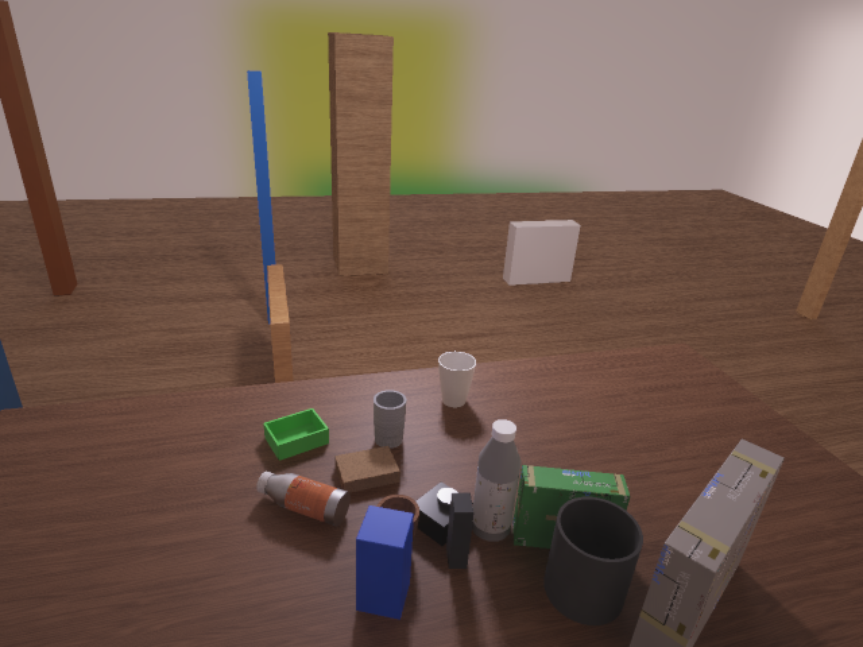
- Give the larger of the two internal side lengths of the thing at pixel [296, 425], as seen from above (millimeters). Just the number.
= 79
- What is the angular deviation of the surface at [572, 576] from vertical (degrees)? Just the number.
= 0
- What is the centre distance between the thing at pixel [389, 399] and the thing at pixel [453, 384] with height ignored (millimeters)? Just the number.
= 166
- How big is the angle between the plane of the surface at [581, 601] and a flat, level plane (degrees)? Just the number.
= 90
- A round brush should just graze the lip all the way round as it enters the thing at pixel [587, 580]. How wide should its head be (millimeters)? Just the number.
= 90
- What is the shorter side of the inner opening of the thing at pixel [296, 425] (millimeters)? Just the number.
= 58
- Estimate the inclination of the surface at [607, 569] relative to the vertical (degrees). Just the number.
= 0
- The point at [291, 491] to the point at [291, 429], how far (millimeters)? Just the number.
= 191
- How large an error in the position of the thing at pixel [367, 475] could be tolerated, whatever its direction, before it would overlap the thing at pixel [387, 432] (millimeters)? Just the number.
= 18
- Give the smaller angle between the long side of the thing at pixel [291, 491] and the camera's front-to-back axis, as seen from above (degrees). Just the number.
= 71
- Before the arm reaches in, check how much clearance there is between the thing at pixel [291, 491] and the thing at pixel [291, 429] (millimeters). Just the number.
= 58
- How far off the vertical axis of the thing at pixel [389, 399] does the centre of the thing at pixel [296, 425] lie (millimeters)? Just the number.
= 150
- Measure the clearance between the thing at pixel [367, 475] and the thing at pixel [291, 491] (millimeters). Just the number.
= 23
